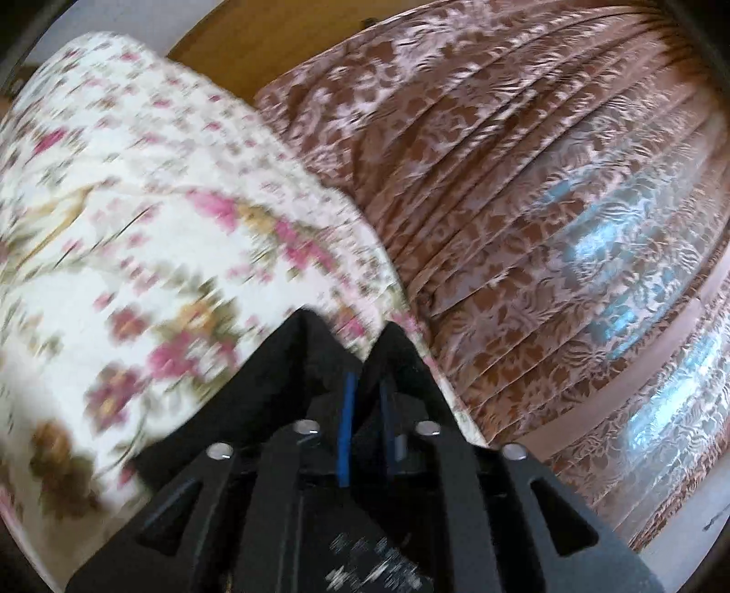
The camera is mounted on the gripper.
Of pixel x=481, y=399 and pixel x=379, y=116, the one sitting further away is pixel x=481, y=399.
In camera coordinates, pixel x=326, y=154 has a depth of 53.3 centimetres.
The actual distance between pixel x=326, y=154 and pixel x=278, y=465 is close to 59.9 centimetres.
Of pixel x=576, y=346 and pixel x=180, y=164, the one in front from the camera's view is pixel x=180, y=164.
